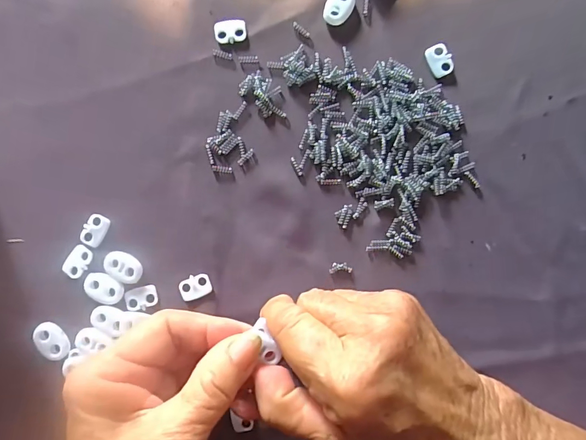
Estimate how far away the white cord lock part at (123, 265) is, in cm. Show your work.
Opposite edges: (103, 268), (143, 268)
Physical size ≈ 2.3 cm
Size in pixels = 143 - 103 = 40 px
Focal length ≈ 410 px
Distance = focal length × physical size / size in pixels = 410 × 2.3 / 40 = 23.6 cm
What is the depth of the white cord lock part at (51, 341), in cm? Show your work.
Opposite edges: (37, 325), (64, 357)
Physical size ≈ 2.4 cm
Size in pixels = √((64 - 37)² + (357 - 325)²) = 42 px
Distance = focal length × physical size / size in pixels = 410 × 2.4 / 42 = 23.4 cm
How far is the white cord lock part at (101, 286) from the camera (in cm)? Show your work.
Opposite edges: (83, 288), (124, 288)
Physical size ≈ 2.3 cm
Size in pixels = 124 - 83 = 41 px
Distance = focal length × physical size / size in pixels = 410 × 2.3 / 41 = 23.0 cm
